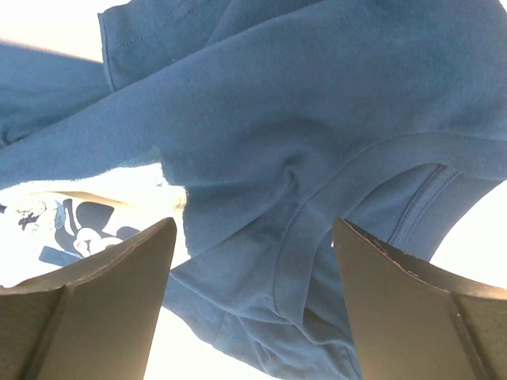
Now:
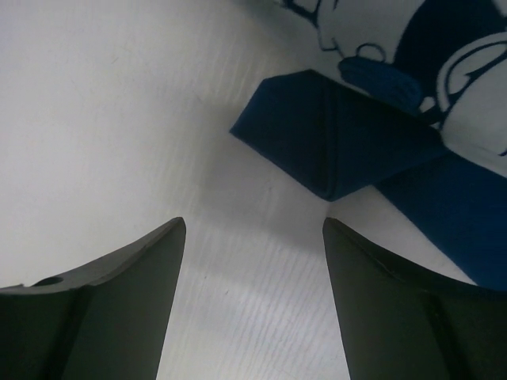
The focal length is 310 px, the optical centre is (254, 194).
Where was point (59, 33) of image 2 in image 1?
out of view
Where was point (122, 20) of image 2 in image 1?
out of view
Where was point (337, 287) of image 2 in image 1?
on the gripper
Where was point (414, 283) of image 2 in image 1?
on the gripper
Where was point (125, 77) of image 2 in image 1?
out of view
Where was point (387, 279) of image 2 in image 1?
on the gripper
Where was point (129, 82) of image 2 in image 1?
out of view
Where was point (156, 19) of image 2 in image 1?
out of view
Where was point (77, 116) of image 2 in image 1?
out of view
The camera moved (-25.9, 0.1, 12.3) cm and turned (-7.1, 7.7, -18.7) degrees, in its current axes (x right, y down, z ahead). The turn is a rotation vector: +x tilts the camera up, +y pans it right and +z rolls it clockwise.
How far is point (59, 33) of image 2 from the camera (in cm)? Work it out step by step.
Match in image 1: out of view, so can't triangulate
Depth: about 16.3 cm
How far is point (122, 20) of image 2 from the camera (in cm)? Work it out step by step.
Match in image 1: out of view, so can't triangulate
Depth: about 15.2 cm
